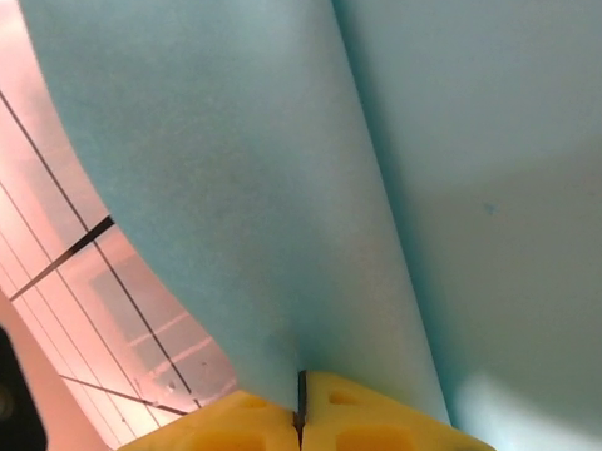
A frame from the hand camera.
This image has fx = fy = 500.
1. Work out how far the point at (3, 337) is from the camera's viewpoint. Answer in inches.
5.5 in.
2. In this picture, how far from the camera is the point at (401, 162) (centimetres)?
7.9 cm.
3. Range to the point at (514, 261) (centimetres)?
7.4 cm.
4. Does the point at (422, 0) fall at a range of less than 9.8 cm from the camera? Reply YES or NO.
YES.
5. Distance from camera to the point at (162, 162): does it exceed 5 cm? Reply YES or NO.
YES.
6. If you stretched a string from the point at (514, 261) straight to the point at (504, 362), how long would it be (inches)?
0.9 in.
